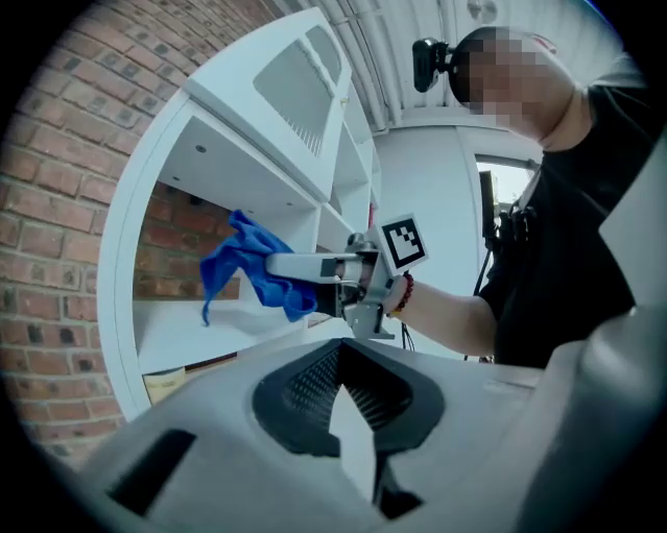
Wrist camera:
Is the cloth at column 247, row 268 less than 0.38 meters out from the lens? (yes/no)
yes

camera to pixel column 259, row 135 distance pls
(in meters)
Roughly 0.153 meters.

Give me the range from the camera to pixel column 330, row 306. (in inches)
Somewhere near 7.9 inches.

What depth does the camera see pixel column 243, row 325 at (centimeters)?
22.8 centimeters from the camera.

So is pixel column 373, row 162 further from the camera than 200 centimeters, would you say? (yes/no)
no

